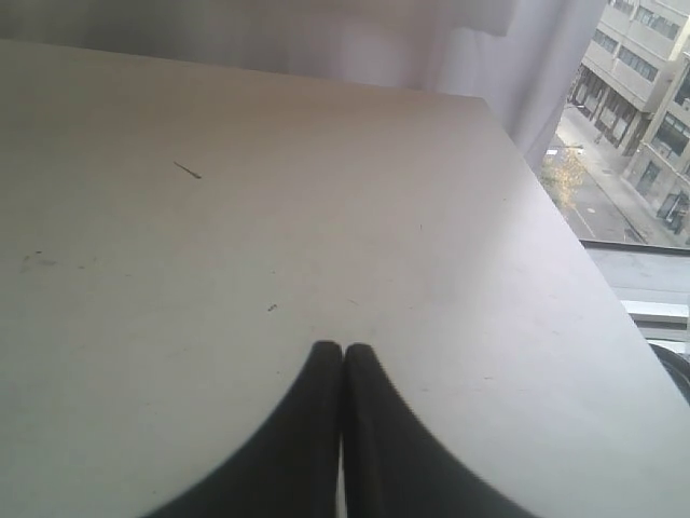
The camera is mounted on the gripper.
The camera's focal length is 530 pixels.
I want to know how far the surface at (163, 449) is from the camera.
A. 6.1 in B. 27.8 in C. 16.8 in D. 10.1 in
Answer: D. 10.1 in
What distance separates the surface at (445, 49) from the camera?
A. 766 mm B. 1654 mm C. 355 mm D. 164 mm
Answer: A. 766 mm
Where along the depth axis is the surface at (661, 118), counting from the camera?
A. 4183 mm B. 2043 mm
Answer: B. 2043 mm
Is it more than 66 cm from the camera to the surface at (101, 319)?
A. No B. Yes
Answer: A. No
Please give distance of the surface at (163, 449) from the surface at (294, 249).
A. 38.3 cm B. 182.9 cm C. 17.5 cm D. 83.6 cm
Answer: C. 17.5 cm
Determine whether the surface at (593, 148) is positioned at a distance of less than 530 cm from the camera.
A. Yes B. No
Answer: A. Yes
